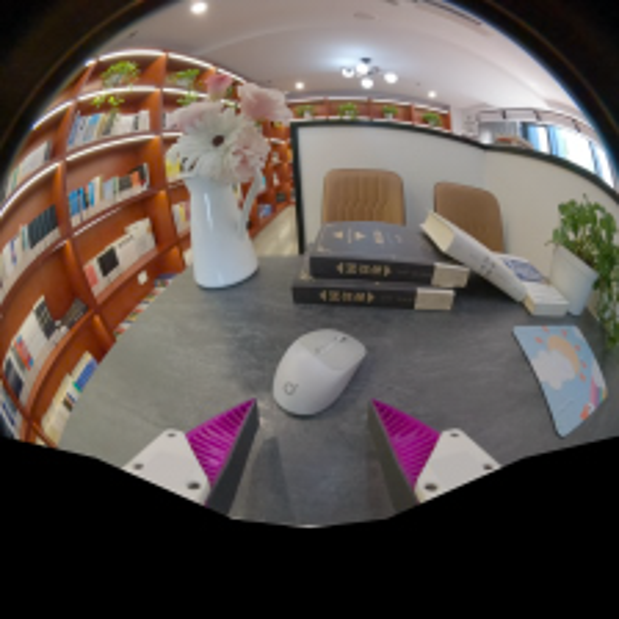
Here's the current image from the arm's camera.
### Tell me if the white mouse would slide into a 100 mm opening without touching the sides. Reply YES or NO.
YES

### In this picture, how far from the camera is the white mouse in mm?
about 209 mm

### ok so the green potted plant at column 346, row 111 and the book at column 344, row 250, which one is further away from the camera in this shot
the green potted plant

